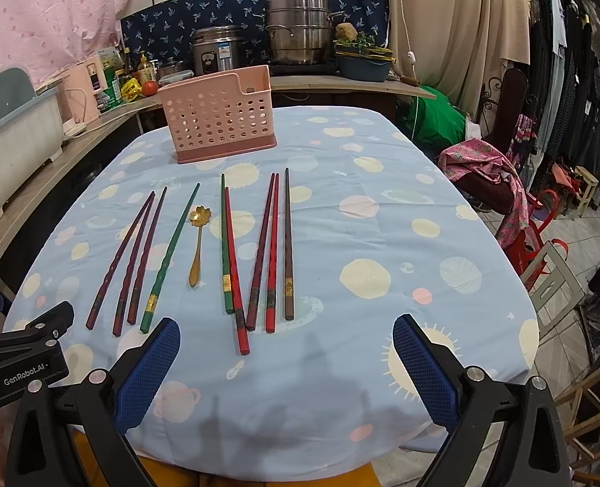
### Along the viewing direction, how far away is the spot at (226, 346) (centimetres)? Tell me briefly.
Maybe 19 cm.

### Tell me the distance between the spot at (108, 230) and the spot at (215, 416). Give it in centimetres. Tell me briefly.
Close to 30 cm.

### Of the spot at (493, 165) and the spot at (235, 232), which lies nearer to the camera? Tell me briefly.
The spot at (235, 232).

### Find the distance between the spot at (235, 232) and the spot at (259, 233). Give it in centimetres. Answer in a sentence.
It comes to 3 cm.

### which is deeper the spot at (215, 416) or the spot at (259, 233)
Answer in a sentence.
The more distant is the spot at (259, 233).

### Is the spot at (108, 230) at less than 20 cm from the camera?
no

